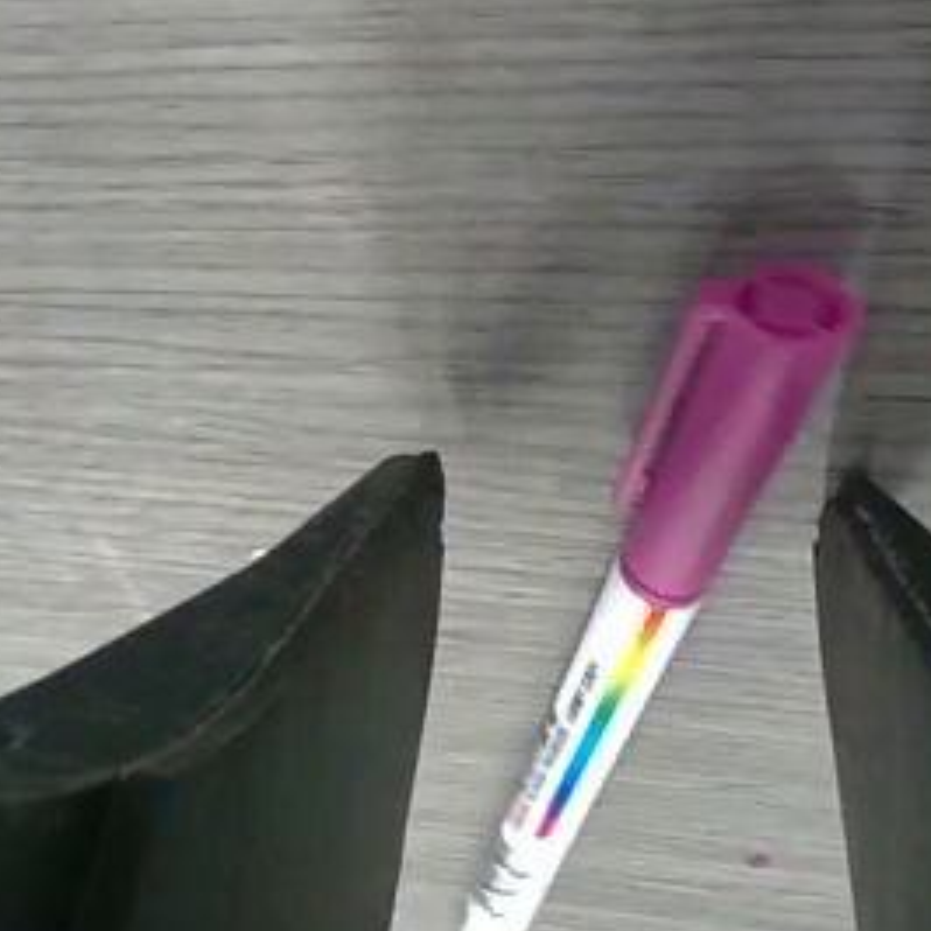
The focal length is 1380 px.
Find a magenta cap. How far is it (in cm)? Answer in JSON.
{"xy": [764, 334], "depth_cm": 12.7}
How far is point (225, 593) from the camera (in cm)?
10.2
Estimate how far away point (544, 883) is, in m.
0.215
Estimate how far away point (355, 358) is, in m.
0.153
